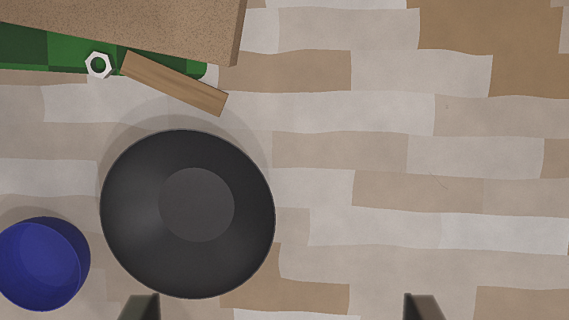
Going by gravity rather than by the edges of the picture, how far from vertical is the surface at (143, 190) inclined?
55 deg
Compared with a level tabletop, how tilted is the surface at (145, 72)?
0 deg
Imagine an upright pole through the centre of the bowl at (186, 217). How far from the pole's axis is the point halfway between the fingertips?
126 mm
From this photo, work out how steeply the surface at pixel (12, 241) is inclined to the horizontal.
72 deg
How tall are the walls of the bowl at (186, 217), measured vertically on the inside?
30 mm
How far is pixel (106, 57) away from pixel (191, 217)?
146 mm
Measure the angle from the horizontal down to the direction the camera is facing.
77 deg
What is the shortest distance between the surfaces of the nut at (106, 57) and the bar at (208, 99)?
5 mm
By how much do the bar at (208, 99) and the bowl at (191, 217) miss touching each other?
26 mm
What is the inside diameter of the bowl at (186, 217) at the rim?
138 mm
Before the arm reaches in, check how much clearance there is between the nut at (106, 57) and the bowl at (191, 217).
61 mm
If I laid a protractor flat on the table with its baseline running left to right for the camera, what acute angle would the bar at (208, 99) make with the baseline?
24 deg
